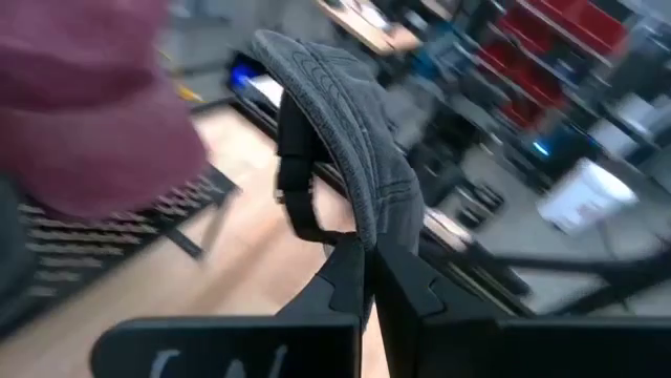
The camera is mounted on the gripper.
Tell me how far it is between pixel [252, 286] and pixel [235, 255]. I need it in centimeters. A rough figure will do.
Close to 5 cm.

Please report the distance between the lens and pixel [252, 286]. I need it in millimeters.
455 mm, roughly.

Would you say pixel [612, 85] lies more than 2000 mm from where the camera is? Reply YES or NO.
YES

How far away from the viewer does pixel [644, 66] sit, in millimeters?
Its depth is about 3367 mm.

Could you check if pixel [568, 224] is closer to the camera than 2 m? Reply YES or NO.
NO

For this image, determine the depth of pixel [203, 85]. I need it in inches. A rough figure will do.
I'd say 84 in.

